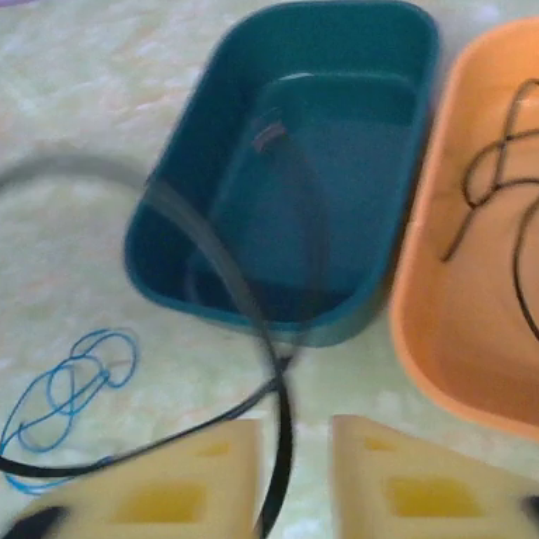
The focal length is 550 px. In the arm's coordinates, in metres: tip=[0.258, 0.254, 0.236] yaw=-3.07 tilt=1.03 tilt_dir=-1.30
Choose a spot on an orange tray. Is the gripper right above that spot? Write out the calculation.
Orange tray: pixel (452, 316)
Spot straight below the gripper: (434, 529)
Error right in the image ≈ 0.027 m
Error up in the image ≈ 0.108 m
Image right, in the arm's axes = (cos(yaw), sin(yaw)) = (cos(-3.07), sin(-3.07)) = (-0.997, -0.072)
Image up, in the arm's axes = (-sin(yaw), cos(yaw)) = (0.072, -0.997)
Move = error right * image right + error up * image up = 0.027 * (-0.997, -0.072) + 0.108 * (0.072, -0.997) = (-0.019, -0.110) m
Target = tip + move = (0.258, 0.254) + (-0.019, -0.110) = (0.239, 0.144) m
Length of the move = sqrt((-0.019)^2 + (-0.110)^2) = 0.112 m
Lined up (within 0.02 m)? 0.112 >= 0.02, so no
